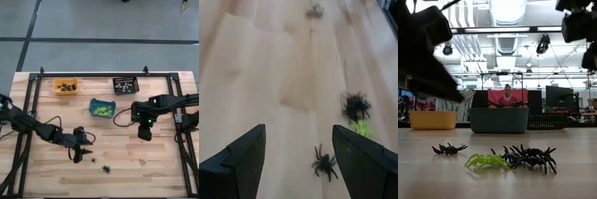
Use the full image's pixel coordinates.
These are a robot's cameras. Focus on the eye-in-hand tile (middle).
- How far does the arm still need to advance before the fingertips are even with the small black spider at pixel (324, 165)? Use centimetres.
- Roughly 4.6 cm
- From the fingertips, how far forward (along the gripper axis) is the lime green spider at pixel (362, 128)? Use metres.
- Roughly 0.088 m
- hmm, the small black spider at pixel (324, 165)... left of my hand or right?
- Right
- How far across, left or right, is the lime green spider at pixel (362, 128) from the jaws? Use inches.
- 3.2 in to the right
